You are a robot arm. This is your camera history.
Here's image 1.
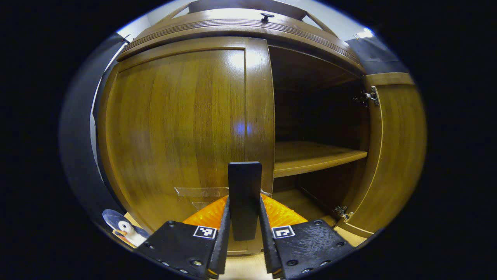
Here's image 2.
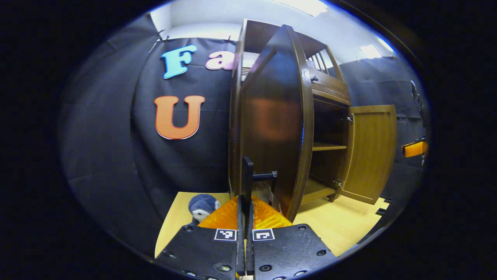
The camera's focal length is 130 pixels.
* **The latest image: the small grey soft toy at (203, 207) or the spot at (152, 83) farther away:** The spot at (152, 83)
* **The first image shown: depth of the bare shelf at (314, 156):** 20.9cm
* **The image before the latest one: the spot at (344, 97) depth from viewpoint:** 24.2cm
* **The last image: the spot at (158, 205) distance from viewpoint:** 60.4cm
